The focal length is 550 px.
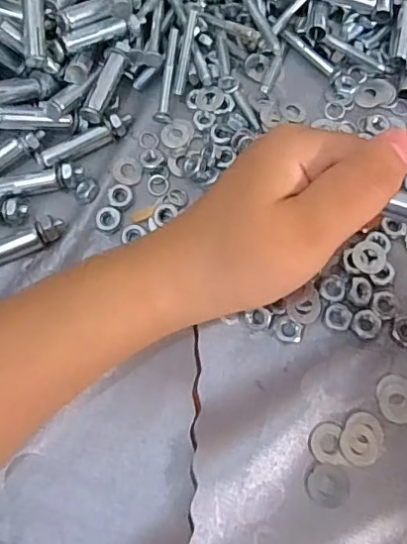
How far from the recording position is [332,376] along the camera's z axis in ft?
0.888

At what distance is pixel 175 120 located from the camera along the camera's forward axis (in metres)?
0.312

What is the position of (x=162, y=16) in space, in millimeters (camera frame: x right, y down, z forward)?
(-25, -154, 312)

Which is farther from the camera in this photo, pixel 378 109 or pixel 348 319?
pixel 378 109

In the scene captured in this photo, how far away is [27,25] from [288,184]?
0.606 ft

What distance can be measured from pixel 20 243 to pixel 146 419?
0.107 meters

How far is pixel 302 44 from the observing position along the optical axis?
30.9 cm

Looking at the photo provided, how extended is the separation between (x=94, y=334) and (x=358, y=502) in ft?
0.444

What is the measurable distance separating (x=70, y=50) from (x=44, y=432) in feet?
0.646

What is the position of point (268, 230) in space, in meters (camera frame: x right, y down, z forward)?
(0.024, -0.016, 0.200)

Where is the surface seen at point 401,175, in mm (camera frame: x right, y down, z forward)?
(73, -36, 199)

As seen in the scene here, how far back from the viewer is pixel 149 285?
8.41 inches

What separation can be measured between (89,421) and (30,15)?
212 millimetres

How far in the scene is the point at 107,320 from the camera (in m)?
0.217

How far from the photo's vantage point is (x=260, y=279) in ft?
0.677

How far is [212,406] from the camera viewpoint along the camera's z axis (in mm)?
271

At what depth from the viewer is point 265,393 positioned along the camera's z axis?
0.271 m

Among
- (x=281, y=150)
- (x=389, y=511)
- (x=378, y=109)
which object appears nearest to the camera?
(x=281, y=150)

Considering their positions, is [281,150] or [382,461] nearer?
[281,150]

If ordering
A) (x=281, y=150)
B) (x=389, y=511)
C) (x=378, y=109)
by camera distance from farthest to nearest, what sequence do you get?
(x=378, y=109) → (x=389, y=511) → (x=281, y=150)

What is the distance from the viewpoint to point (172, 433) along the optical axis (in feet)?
0.883

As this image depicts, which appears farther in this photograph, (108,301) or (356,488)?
(356,488)

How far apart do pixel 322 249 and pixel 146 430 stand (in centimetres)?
12.5
